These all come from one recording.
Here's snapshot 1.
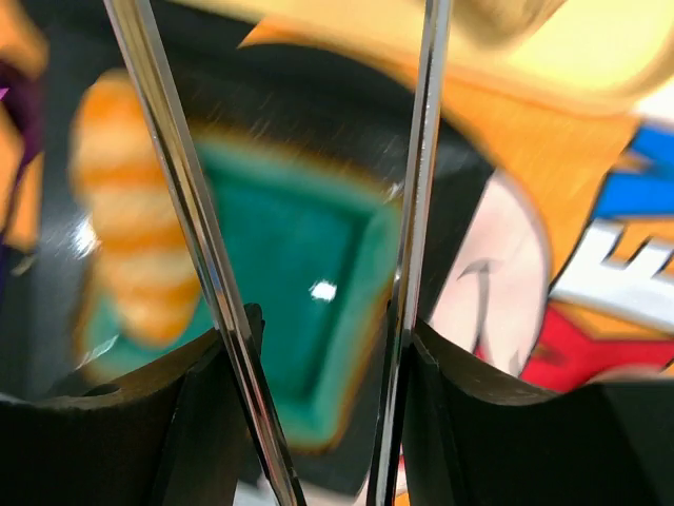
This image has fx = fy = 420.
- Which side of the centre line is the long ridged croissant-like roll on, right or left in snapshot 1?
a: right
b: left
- b
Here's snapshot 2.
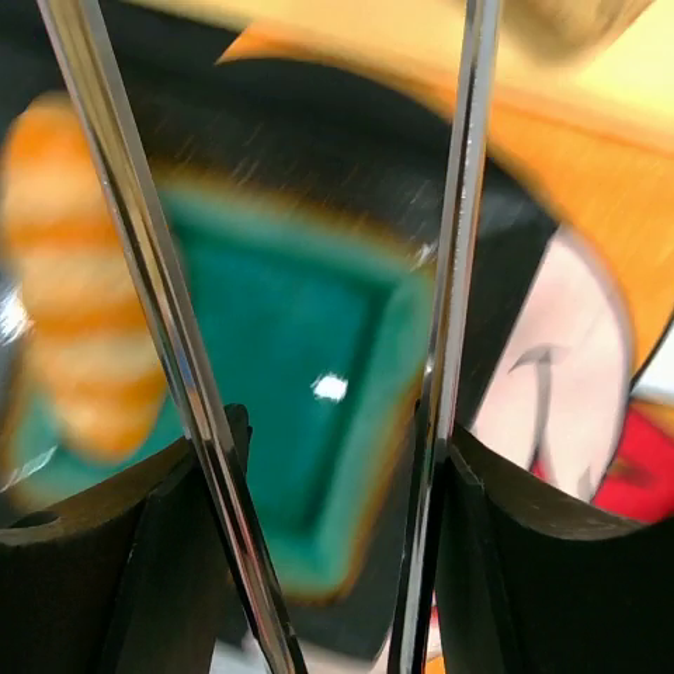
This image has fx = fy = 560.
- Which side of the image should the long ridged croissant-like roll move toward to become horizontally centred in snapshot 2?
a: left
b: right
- b
